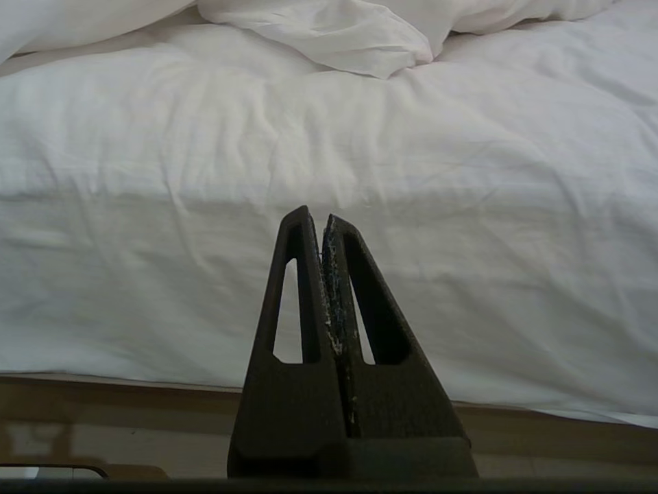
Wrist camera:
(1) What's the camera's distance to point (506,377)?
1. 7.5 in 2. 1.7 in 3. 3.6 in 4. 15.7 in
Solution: 4
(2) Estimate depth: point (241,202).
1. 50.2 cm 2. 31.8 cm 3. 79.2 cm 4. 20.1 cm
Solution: 2
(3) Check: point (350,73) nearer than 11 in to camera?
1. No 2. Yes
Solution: 1
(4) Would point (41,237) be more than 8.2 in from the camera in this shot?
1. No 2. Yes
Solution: 2
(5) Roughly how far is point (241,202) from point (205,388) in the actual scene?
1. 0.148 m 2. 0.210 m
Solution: 2
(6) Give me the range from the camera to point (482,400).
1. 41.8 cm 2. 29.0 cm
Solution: 1
